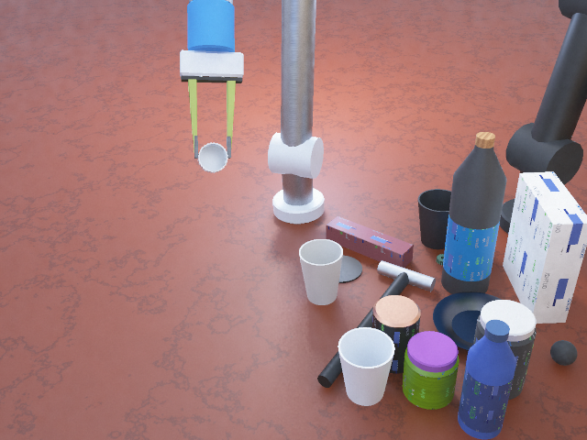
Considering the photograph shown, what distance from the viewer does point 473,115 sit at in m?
1.788

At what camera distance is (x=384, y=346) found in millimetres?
905

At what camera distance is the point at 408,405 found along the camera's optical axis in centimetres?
90.5

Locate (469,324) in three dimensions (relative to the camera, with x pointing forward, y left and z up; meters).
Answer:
(1.038, -0.308, -0.184)

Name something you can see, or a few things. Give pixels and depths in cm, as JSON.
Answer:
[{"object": "jar", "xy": [430, 369], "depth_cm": 84.9}]

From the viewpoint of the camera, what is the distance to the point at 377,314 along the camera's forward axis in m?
0.918

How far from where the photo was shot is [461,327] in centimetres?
103.3

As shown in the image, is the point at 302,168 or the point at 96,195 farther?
the point at 96,195

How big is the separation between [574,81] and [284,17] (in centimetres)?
55.9

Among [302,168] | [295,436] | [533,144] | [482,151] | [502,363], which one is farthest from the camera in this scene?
[302,168]

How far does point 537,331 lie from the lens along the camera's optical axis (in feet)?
3.356

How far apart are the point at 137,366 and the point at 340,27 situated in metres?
2.030

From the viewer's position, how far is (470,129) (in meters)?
1.704

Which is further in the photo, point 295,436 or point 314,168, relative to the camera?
point 314,168

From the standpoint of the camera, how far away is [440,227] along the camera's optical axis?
3.914 ft

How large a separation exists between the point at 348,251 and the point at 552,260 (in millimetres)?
415

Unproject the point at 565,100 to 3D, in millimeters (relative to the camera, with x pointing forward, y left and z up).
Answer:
(1107, -509, 224)

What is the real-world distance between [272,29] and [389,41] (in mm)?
552
